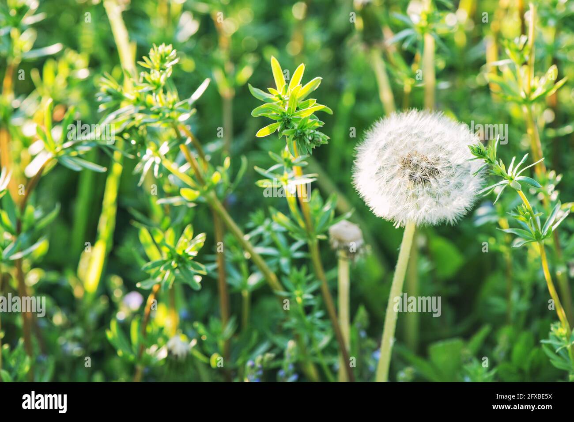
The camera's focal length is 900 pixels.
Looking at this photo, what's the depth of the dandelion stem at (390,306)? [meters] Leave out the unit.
0.346

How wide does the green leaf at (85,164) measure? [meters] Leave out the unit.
0.004

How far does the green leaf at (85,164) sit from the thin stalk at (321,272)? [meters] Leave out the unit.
0.103

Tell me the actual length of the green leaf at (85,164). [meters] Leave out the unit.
0.019

